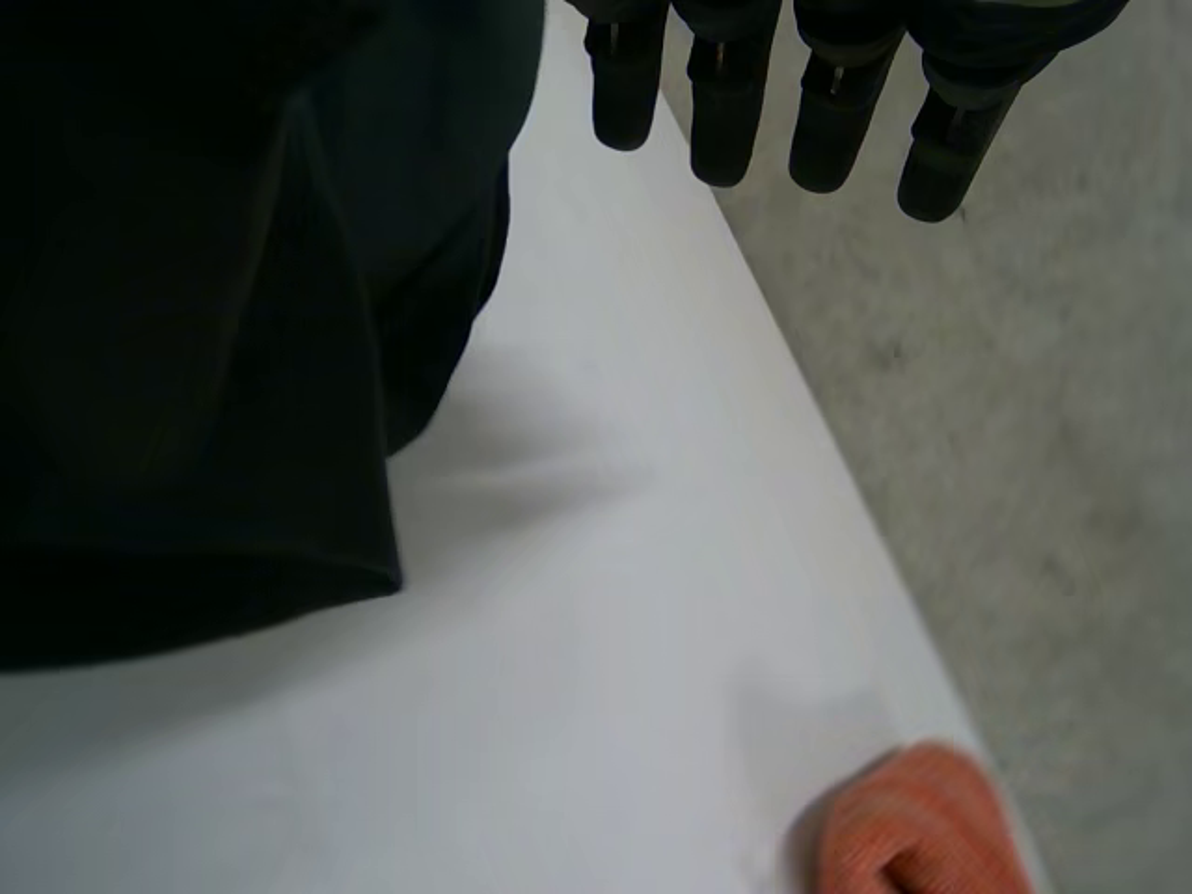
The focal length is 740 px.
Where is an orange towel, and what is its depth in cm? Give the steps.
Location: (921, 827)
Edge pixels: (827, 818), (1004, 818)
Apparent size = 1004 - 827 = 177 px
Physical size ≈ 7.1 cm
Depth = focal length · physical size / apparent size = 740 · 7.1 / 177 = 29.7 cm
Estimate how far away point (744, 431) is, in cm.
48.6
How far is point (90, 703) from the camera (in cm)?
14.5
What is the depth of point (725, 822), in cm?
28.2
